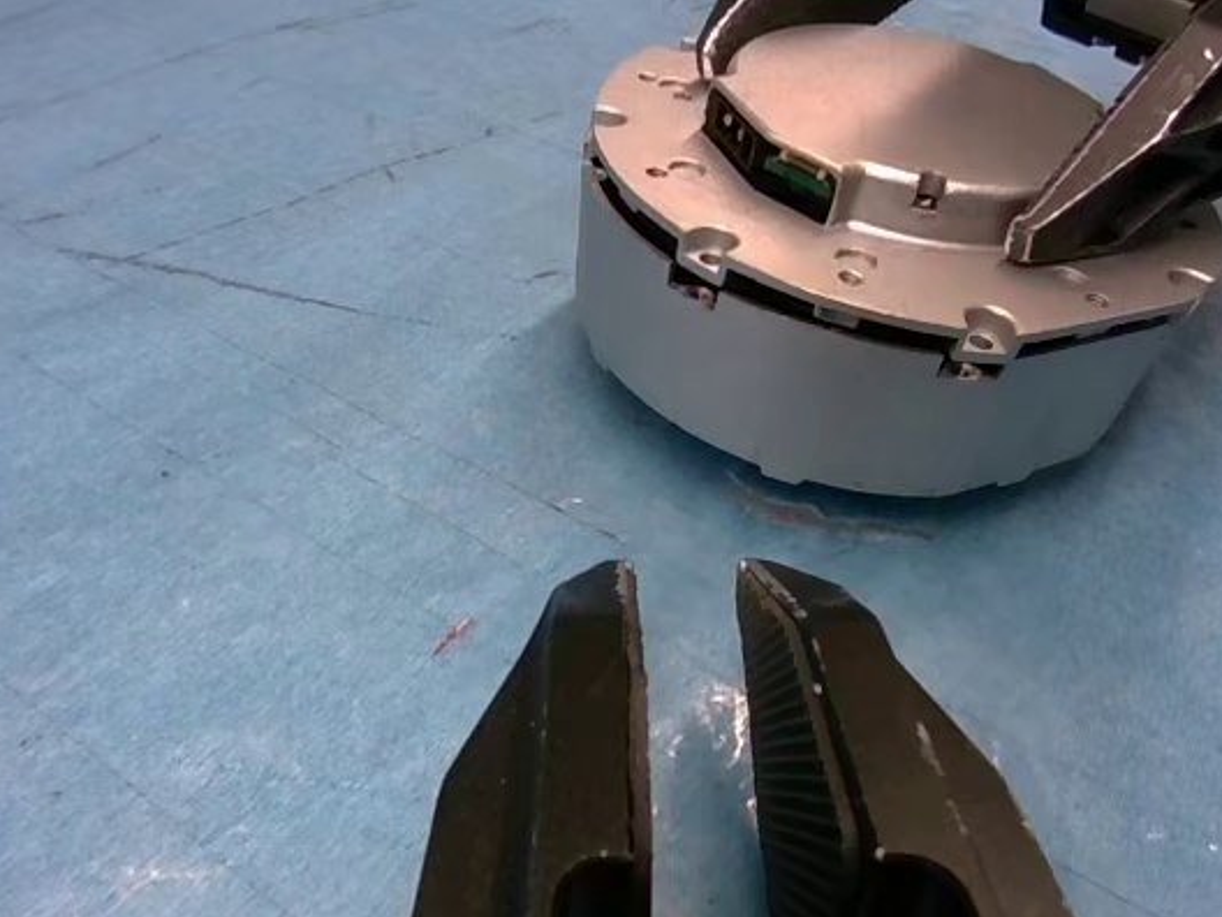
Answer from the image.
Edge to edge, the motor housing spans 3 inches.
